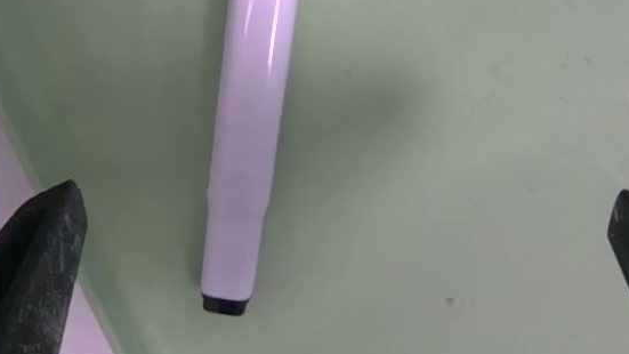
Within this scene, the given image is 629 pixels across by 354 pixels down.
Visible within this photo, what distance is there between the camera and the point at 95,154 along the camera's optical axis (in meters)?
0.197

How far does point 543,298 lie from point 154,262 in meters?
0.107

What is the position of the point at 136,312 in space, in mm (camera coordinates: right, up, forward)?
(-51, -39, 206)

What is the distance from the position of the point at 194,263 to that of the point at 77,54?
0.063 metres

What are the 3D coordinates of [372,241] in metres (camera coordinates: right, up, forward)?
(0.015, -0.018, 0.198)

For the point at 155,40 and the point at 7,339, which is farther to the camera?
the point at 155,40

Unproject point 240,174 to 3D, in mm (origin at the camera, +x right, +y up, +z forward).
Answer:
(-19, 0, 187)

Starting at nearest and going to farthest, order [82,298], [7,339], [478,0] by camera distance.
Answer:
[7,339], [478,0], [82,298]

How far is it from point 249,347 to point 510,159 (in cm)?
8.8

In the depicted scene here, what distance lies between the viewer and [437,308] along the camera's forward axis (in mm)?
201

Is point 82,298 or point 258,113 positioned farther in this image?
point 82,298

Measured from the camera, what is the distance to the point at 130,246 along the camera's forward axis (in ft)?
0.662

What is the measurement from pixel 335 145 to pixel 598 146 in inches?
2.63

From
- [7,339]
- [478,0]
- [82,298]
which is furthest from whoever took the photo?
[82,298]

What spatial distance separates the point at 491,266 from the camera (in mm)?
198

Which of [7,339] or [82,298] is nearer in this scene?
[7,339]

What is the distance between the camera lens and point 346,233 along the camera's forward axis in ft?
0.649

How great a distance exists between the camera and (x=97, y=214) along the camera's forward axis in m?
0.200

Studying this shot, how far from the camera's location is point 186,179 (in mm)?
197

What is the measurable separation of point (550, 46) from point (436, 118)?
0.032 metres

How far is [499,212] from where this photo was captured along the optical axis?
0.639ft

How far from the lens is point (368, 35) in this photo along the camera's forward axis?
0.186m
